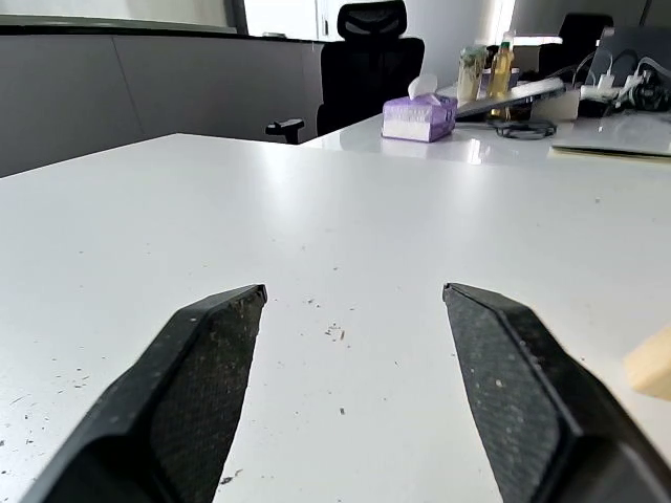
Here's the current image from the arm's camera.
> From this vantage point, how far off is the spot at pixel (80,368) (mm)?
Approx. 154 mm
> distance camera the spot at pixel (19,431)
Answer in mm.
Approx. 128 mm
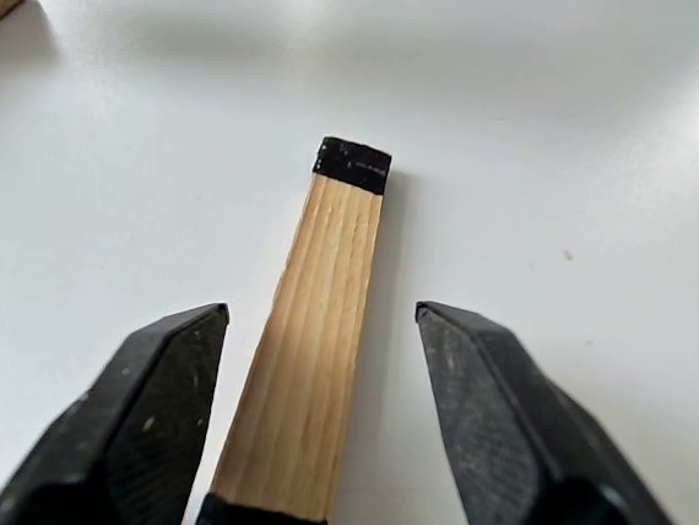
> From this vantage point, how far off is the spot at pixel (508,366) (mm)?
Approx. 64 mm
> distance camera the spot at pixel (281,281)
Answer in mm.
Approx. 112 mm
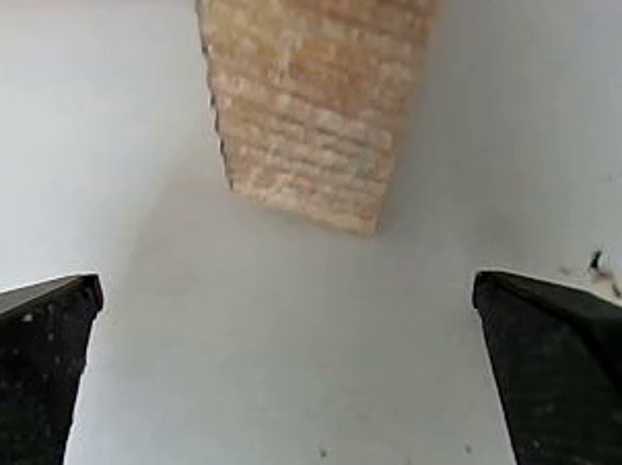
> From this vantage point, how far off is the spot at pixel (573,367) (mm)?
Approx. 72 mm
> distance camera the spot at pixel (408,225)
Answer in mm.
Approx. 109 mm
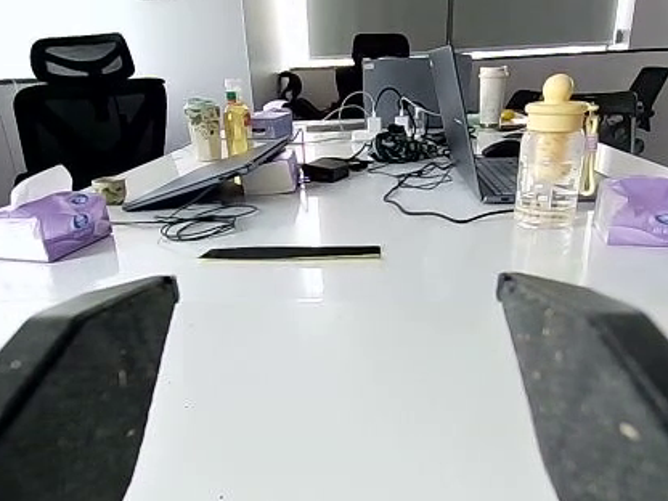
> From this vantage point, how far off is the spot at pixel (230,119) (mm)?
Approx. 1146 mm
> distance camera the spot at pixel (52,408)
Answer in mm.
Approx. 64 mm
